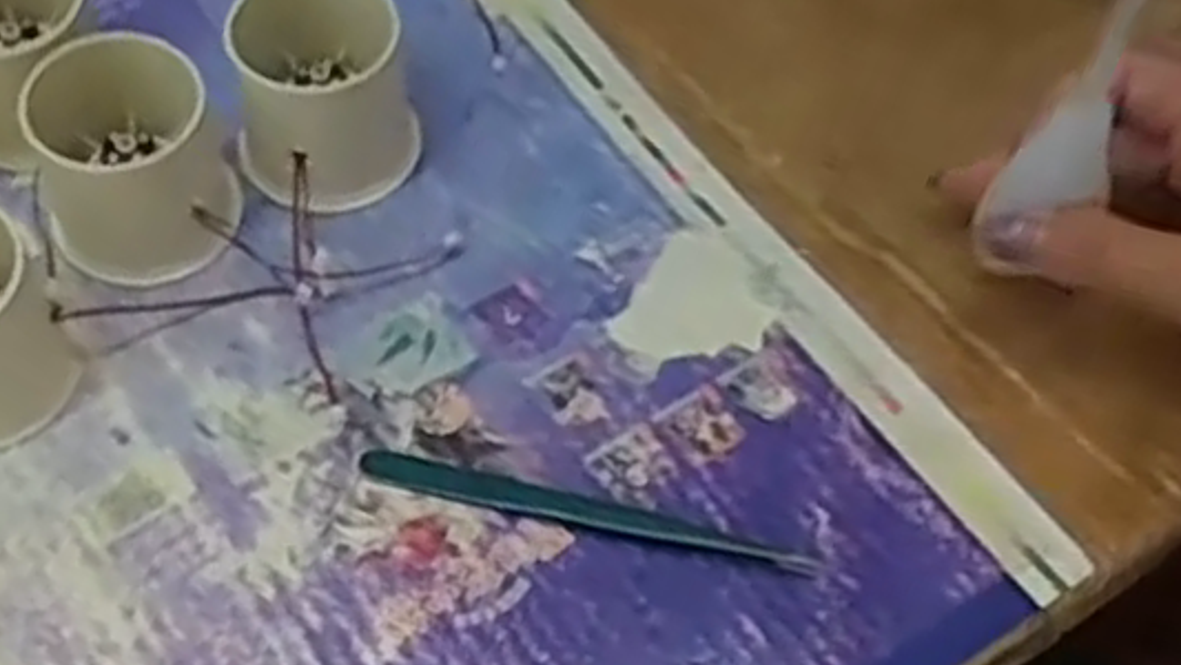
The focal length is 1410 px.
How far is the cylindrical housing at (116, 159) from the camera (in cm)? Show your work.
Edges: (81, 36), (168, 283)
Actual size parallel to the image plane ≈ 7.8 cm
Apparent size = √((168 - 81)² + (283 - 36)²) = 262 px
Distance = focal length · actual size / apparent size = 1410 · 7.8 / 262 = 42.0 cm
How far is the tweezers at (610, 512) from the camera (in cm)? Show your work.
Edges: (357, 463), (817, 565)
Actual size parallel to the image plane ≈ 13.1 cm
Apparent size = √((817 - 357)² + (565 - 463)²) = 471 px
Distance = focal length · actual size / apparent size = 1410 · 13.1 / 471 = 39.2 cm
